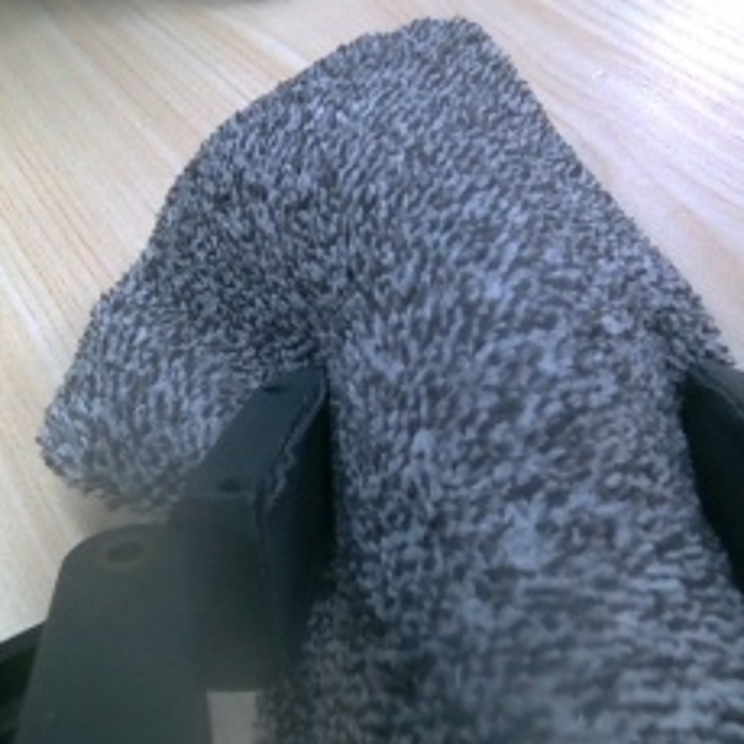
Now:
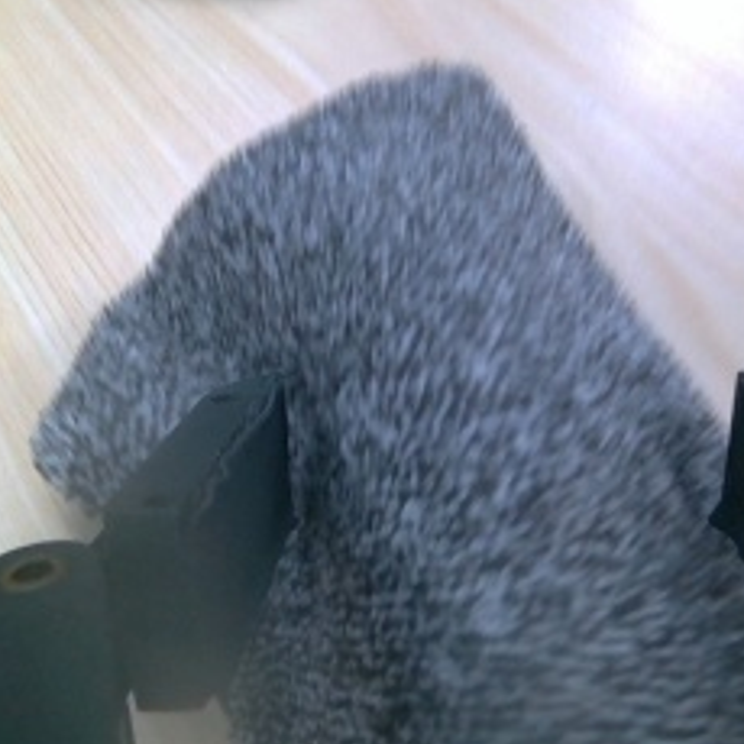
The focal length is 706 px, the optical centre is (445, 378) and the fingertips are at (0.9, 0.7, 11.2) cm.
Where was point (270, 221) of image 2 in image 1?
[261, 178]
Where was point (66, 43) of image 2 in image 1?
[70, 63]
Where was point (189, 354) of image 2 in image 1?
[201, 333]
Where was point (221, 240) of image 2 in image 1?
[214, 207]
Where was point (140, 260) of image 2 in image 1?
[137, 253]
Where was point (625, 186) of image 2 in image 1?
[646, 145]
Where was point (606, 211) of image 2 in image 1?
[627, 174]
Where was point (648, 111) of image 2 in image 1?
[668, 75]
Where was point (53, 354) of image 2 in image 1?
[50, 357]
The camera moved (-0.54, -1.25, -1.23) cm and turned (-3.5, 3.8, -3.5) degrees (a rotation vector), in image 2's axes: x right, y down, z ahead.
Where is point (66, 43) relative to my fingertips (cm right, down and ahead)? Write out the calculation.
Match in image 1: (70, 63)
Lens distortion: small
With the camera's turn undone = (70, 63) rotated by (3.5, -3.8, 3.5) degrees = (18, -30)
Disparity in y = -30 - 43 = -73 px
Pixels from centre = -30 - 378 = -408 px
Depth = (focal length × move down - pixels from centre × move ahead) / disparity = (706 × (-1.25) - (-408) × (-1.23)) / (-73) = (-882.5 - 501.84) / (-73) = -1384.34 / (-73) = 19.0 cm
Right of the camera ≈ -10.4 cm
Down from the camera ≈ -9.1 cm
From the fingertips = (right, down, depth) - fingertips = (-10.4, -9.1, 19.0) - (0.9, 0.7, 11.2) = (-11.3, -9.8, 7.8) cm
Between the fingers? no
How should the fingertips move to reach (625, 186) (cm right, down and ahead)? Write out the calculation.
Match in image 1: (646, 145)
Lens distortion: small
With the camera's turn undone = (646, 145) rotated by (3.5, -3.8, 3.5) degrees = (615, 112)
Disparity in y = 112 - 186 = -74 px
Pixels from centre = 112 - 378 = -266 px
Depth = (focal length × move down - pixels from centre × move ahead) / disparity = (706 × (-1.25) - (-266) × (-1.23)) / (-74) = (-882.5 - 327.18) / (-74) = -1209.68 / (-74) = 16.3 cm
Right of the camera = (x - centre x) × depth / focal length = (625 - 445) × 16.3 / 706 = 4.2 cm
Down from the camera = (y - centre y) × depth / focal length = (186 - 378) × 16.3 / 706 = -4.4 cm
From the fingertips = (right, down, depth) - fingertips = (4.2, -4.4, 16.3) - (0.9, 0.7, 11.2) = (3.3, -5.1, 5.1) cm
Between the fingers? no
